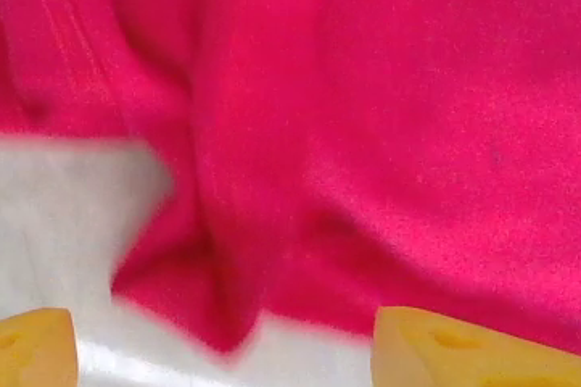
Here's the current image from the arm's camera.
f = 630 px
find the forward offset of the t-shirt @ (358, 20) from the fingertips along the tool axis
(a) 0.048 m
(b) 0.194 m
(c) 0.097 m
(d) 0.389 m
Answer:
c
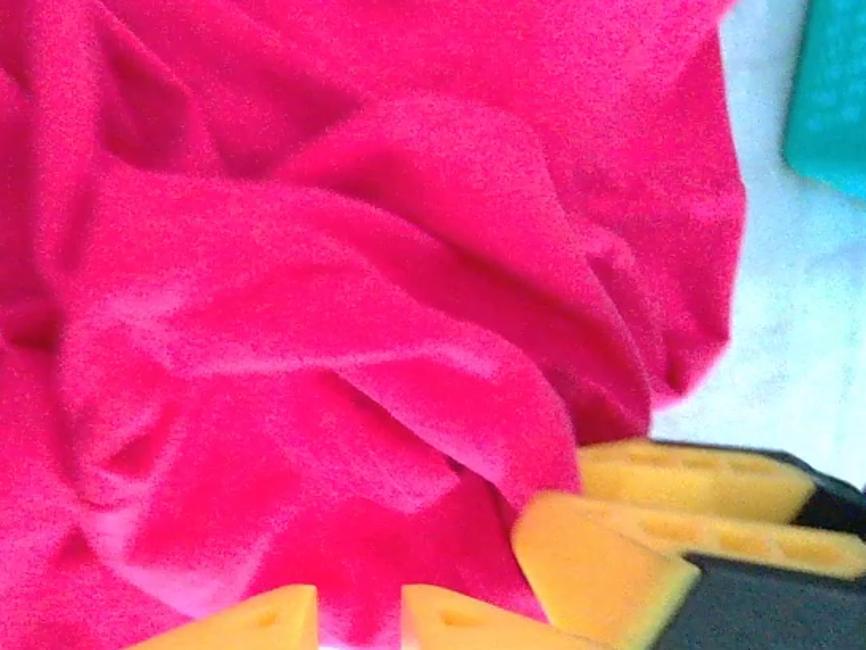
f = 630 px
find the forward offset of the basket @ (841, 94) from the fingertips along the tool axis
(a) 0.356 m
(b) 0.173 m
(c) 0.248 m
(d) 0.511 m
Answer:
c
